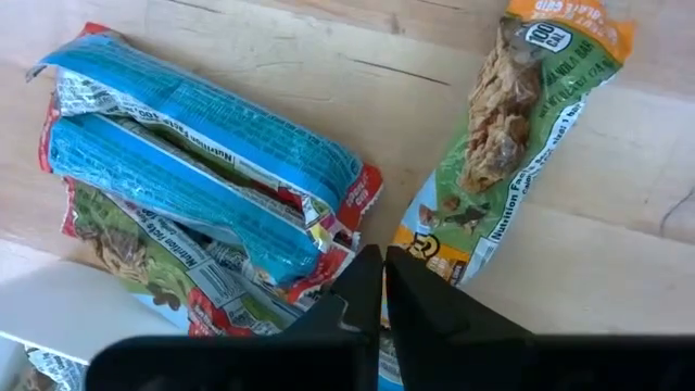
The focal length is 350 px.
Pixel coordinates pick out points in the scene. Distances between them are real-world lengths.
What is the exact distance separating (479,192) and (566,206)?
3.8 cm

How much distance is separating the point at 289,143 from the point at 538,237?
99 mm

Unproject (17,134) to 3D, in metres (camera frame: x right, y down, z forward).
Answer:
(-0.151, -0.029, 0.158)

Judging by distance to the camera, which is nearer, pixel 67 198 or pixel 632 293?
pixel 632 293

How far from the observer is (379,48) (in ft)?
0.40

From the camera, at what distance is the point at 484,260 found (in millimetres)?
129

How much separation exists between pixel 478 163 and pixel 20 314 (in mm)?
184

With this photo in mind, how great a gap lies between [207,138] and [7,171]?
0.426ft

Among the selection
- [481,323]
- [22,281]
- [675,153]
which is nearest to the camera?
[481,323]

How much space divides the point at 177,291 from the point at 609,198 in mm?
166

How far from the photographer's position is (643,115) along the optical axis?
0.378ft

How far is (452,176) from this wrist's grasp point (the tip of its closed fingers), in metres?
0.04

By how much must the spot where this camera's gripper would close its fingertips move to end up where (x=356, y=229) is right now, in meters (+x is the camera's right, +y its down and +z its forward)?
(-0.008, -0.007, 0.028)

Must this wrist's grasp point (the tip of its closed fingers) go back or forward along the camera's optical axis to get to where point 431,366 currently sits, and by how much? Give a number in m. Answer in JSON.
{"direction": "back", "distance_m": 0.047}

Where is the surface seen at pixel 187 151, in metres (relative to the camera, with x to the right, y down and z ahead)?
(-0.062, -0.018, 0.132)

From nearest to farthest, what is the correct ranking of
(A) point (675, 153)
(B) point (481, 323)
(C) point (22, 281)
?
(B) point (481, 323), (A) point (675, 153), (C) point (22, 281)

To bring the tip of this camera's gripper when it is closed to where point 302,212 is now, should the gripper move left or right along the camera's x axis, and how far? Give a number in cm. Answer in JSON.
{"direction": "left", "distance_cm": 2.8}

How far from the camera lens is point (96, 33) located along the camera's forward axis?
0.440 ft

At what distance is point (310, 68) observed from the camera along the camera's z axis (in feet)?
0.42

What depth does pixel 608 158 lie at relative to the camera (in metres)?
0.12

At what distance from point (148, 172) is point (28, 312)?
79 millimetres

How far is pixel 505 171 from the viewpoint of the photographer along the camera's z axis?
4.50 inches

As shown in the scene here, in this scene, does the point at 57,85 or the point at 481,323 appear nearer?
the point at 481,323

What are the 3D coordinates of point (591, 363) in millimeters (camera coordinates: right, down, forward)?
(24, 17, 35)

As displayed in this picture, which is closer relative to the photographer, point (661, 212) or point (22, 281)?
point (661, 212)

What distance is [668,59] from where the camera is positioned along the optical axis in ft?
0.36

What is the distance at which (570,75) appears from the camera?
0.10 m
